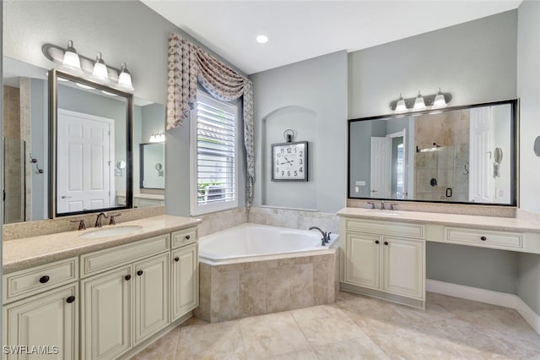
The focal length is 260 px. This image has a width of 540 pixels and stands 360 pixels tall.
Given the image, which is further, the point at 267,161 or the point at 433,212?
the point at 267,161

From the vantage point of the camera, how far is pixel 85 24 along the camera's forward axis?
81.0 inches

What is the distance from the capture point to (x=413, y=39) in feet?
9.86

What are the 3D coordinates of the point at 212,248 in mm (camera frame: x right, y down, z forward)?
(-669, 786, 3025)

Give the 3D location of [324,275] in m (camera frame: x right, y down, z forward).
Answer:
(0.55, 0.96, 2.62)

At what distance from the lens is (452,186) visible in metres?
2.85

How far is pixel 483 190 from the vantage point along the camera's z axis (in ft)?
8.85

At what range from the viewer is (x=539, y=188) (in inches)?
86.4

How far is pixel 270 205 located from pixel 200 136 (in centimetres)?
146

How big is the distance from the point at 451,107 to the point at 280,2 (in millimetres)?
2098

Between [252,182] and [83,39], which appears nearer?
[83,39]

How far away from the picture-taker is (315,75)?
11.4 feet

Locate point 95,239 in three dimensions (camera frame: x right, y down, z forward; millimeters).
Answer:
(-1139, 389, 1709)

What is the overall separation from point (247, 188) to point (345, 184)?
1422 millimetres

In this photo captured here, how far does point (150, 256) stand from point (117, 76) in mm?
1568

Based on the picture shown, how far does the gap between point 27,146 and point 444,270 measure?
3880 millimetres

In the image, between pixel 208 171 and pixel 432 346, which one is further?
pixel 208 171

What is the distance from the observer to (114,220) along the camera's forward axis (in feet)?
7.19

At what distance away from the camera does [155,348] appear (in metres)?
1.99

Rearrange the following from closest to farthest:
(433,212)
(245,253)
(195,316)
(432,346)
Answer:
(432,346) < (195,316) < (433,212) < (245,253)

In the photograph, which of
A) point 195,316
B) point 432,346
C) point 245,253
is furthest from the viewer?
point 245,253

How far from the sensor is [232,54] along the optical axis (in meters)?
3.34

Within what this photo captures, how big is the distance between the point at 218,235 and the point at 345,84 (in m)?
2.48
